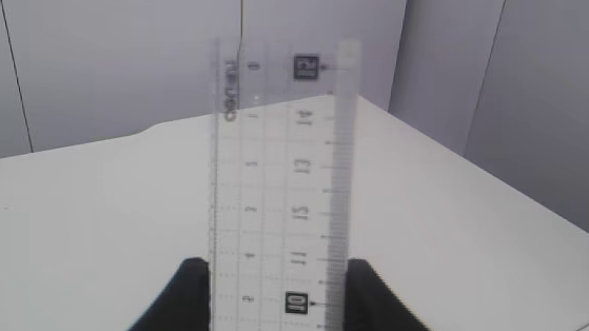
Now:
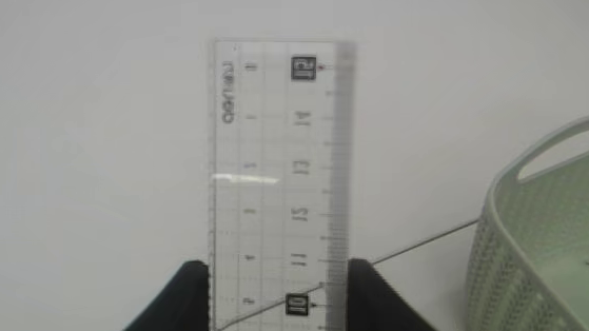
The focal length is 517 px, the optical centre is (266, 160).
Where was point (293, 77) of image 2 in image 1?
moved
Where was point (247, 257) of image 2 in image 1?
moved
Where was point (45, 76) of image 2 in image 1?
[20, 308]
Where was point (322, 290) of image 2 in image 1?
moved
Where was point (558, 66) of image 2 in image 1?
[448, 282]
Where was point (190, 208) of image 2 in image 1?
out of view
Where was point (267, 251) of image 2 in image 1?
moved
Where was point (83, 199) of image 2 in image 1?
out of view
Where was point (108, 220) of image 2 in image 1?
out of view
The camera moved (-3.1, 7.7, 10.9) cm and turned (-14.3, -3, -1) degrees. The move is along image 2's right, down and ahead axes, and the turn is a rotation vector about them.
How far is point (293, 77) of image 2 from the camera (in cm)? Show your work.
Match in image 1: it moved, so can't triangulate
Depth ≈ 10.5 cm
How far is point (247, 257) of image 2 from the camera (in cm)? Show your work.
Match in image 1: it moved, so can't triangulate
Depth ≈ 11.1 cm
